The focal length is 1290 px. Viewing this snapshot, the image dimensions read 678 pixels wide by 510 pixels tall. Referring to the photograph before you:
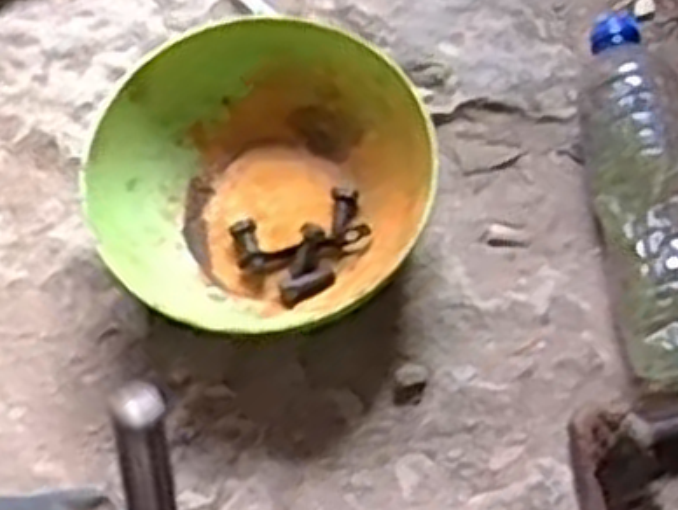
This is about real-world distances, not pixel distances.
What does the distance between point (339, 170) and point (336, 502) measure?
200mm

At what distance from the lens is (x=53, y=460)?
29.72 inches

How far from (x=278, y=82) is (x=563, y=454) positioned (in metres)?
0.28

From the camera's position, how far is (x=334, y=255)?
77.2 centimetres

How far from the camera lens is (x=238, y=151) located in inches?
31.62

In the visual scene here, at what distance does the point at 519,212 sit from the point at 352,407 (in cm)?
16.0

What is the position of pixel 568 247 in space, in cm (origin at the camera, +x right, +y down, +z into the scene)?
(13.9, -0.5, 77.4)

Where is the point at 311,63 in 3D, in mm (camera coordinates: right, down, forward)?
(-16, -114, 777)

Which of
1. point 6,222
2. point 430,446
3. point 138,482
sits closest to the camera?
point 138,482

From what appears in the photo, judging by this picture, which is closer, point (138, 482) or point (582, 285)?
point (138, 482)

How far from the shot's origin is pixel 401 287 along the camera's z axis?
2.483 ft

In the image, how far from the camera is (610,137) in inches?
29.99

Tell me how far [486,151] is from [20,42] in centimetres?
30.4

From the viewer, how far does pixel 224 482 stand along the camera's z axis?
724 millimetres

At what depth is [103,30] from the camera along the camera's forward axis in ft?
2.77

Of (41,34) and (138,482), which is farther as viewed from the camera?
(41,34)

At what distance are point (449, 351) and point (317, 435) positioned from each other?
3.50 inches

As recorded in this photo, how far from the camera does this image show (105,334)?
2.522 ft

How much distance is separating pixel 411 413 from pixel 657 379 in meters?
0.14

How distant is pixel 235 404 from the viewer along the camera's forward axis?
73.9cm

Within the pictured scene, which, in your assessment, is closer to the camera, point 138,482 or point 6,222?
point 138,482

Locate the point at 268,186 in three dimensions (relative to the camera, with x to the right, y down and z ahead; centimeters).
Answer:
(-4.2, -4.2, 79.4)

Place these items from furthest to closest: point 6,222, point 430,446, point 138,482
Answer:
point 6,222, point 430,446, point 138,482
